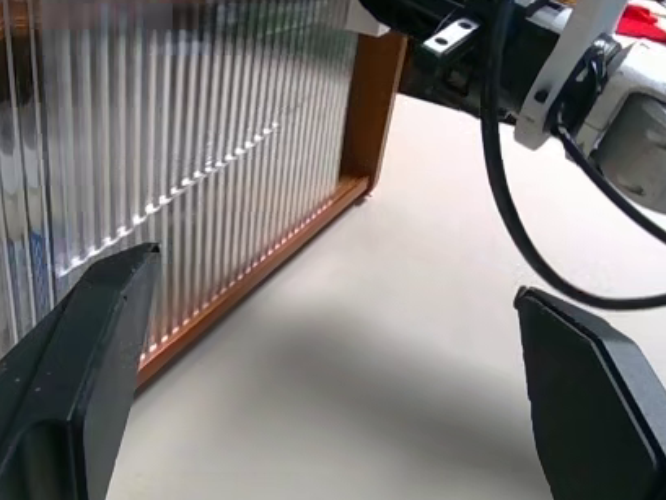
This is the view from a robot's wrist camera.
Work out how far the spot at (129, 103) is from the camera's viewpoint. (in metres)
~0.207 m
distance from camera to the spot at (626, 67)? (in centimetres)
~26.3 cm
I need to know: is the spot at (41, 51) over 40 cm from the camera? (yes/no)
No
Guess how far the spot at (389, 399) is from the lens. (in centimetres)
~30.6 cm
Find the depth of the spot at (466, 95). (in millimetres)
~289 mm
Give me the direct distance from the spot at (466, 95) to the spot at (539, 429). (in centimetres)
~21.1 cm
